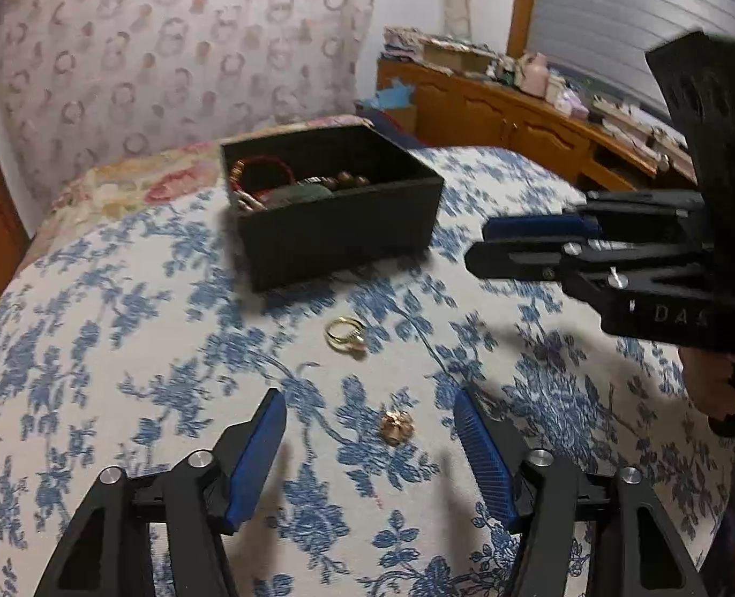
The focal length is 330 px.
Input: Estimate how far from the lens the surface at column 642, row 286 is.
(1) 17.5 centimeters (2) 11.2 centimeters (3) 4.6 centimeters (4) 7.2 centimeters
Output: (4)
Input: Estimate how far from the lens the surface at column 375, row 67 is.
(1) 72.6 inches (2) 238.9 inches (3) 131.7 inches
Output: (1)
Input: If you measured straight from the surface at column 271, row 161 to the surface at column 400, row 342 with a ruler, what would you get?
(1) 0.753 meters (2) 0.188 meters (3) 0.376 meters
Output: (2)
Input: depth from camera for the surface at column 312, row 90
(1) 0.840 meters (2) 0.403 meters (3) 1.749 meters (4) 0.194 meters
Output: (3)
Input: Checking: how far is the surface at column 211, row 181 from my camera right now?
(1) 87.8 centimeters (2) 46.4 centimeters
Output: (1)
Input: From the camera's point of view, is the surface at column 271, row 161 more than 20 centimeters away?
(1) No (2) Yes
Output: (2)
